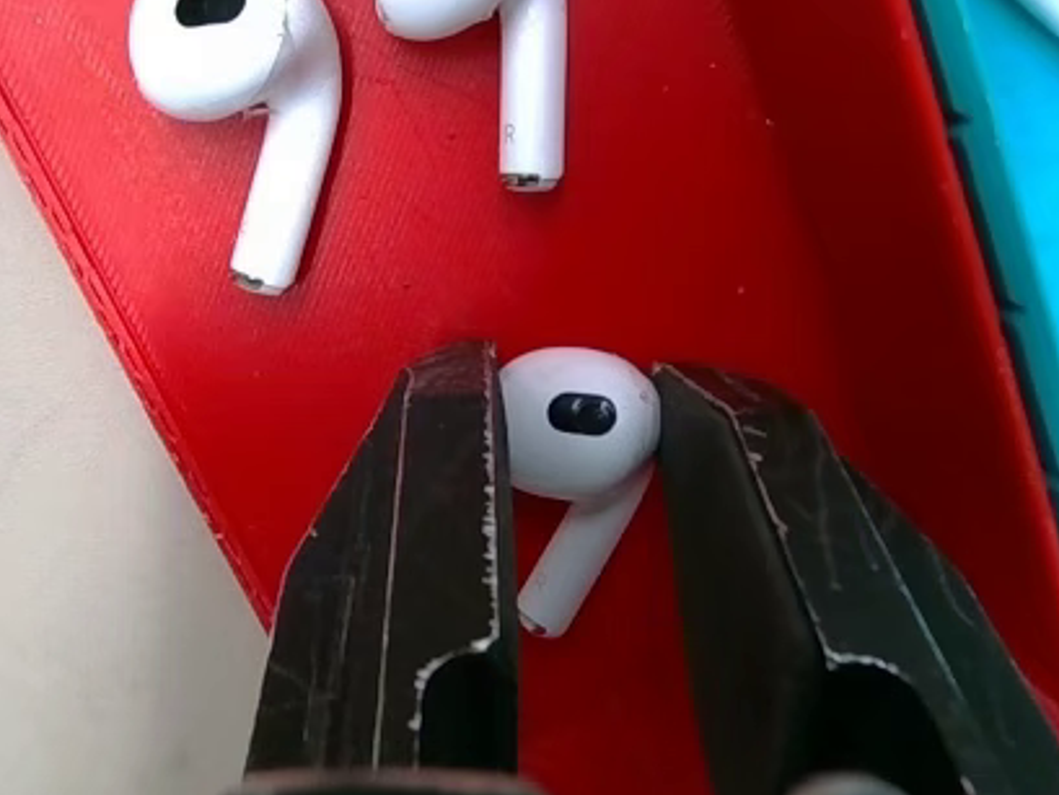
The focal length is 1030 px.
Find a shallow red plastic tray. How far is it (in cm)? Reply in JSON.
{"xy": [757, 216], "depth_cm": 10.6}
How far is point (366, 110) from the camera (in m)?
0.099
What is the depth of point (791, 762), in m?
0.066
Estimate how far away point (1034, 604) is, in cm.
9.3
